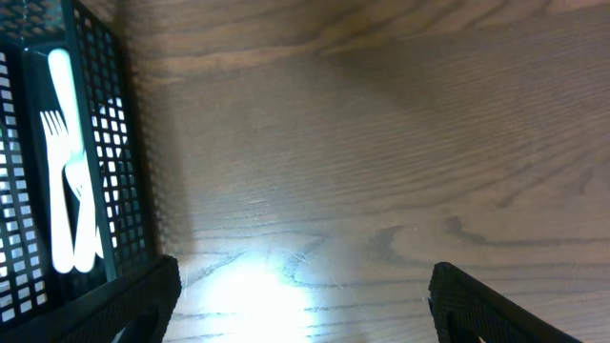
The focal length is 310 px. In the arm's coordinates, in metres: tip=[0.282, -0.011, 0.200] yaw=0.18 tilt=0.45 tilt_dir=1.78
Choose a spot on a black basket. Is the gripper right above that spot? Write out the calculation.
Black basket: at (45, 25)
Where the gripper would land: (307, 209)
Error right in the picture: about -0.245 m
Error up in the picture: about 0.174 m
Picture right, in the arm's axes = (cos(yaw), sin(yaw)) = (cos(0.18), sin(0.18)) = (0.984, 0.179)
Picture up, in the arm's axes = (-sin(yaw), cos(yaw)) = (-0.179, 0.984)
Move = error right * picture right + error up * picture up = -0.245 * (0.984, 0.179) + 0.174 * (-0.179, 0.984) = (-0.272, 0.127) m
New position = tip + move = (0.282, -0.011) + (-0.272, 0.127) = (0.010, 0.116) m
Distance to move = sqrt((-0.272)^2 + 0.127^2) = 0.300 m
Lined up (within 0.02 m)? 0.300 >= 0.02, so no
